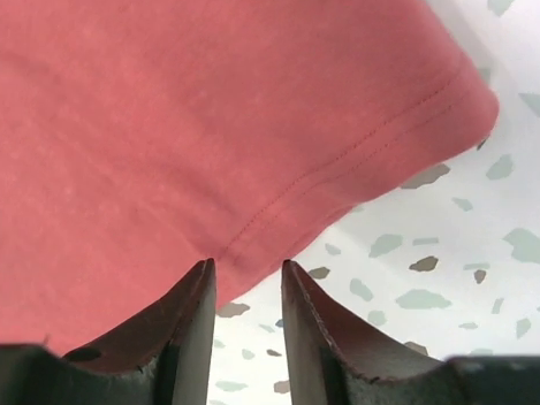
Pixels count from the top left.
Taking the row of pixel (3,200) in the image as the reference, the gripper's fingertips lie below it.
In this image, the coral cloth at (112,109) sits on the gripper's left.
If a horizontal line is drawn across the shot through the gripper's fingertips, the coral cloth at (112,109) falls above it.
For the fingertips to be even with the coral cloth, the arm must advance 63 millimetres.
